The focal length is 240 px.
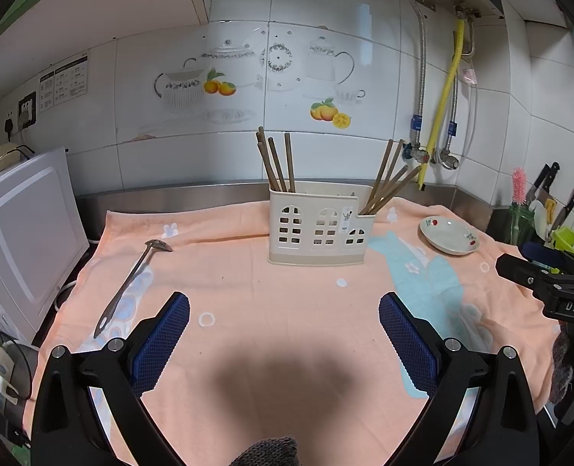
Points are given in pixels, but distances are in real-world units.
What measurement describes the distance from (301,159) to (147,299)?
1.372ft

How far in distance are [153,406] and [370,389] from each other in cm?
25.8

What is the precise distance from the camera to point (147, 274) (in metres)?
0.364

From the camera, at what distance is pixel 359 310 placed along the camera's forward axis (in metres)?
0.348

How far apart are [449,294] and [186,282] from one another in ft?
1.584

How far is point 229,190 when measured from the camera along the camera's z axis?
1.580ft

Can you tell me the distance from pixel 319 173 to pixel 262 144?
24.9 centimetres

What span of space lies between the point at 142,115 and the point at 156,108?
0.113ft

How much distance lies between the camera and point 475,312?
0.319 meters

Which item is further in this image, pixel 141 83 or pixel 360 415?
pixel 141 83

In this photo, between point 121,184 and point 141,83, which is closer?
point 141,83

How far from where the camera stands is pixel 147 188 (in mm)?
444

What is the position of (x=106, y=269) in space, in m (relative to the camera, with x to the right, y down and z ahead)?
(-0.328, 0.070, 0.335)

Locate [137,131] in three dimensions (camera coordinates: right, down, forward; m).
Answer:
(-0.315, -0.212, 0.390)

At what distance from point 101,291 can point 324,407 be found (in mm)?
380

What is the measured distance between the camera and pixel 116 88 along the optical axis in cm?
32.6

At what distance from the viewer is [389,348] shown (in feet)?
0.924

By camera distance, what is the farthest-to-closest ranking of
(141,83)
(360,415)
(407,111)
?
1. (407,111)
2. (141,83)
3. (360,415)

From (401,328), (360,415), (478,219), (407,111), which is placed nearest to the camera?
(401,328)

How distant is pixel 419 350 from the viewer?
6.9 cm

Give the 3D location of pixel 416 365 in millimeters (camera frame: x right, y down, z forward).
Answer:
(49, 51, 70)

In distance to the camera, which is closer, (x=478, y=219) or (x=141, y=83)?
(x=141, y=83)

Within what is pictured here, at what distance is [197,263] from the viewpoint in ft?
1.371
